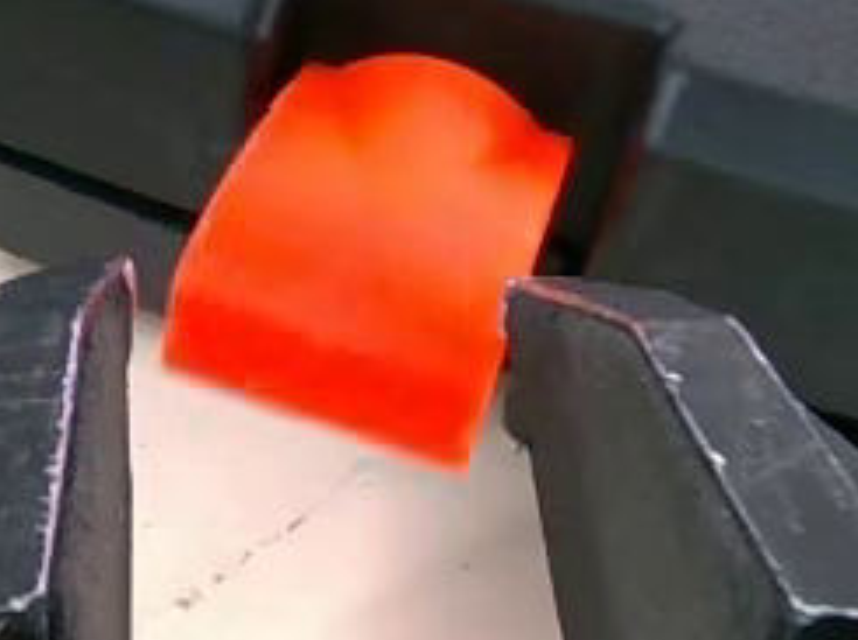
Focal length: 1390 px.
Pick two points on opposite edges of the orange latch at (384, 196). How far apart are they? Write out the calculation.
True size ≈ 3.6 cm
Edges: (306, 415), (434, 59)
Size in the image = √((434 - 306)² + (415 - 59)²) = 378 px
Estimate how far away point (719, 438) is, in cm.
7.5
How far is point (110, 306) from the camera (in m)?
0.102
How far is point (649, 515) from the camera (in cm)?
7.9
